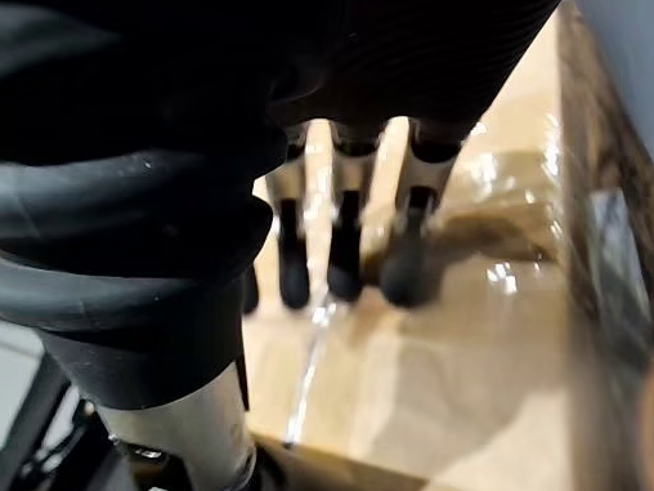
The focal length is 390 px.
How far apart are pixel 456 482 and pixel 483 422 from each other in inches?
0.63

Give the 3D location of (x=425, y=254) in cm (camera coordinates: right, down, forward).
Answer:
(4.5, 0.5, 18.4)

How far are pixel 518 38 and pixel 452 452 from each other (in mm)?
96

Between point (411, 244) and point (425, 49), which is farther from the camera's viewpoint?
point (411, 244)

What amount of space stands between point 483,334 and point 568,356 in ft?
0.063

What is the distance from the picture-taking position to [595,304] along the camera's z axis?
0.107 metres

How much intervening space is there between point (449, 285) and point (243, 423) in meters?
0.070

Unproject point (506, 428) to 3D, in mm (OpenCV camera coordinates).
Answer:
(43, 44, 95)

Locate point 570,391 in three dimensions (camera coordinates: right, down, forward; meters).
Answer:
(0.057, 0.034, 0.094)

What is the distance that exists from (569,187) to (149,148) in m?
0.115

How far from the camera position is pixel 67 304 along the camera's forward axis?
5.1 cm

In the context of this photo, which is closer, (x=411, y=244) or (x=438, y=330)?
(x=438, y=330)

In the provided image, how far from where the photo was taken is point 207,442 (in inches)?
3.21

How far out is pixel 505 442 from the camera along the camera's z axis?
0.094 m

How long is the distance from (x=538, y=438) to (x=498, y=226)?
2.21 inches

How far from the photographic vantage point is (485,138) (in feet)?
0.592

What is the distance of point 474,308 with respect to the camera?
0.111m

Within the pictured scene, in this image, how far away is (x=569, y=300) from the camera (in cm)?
10.4

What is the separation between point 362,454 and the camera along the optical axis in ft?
0.333

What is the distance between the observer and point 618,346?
0.109 metres

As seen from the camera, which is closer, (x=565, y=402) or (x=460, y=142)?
(x=565, y=402)
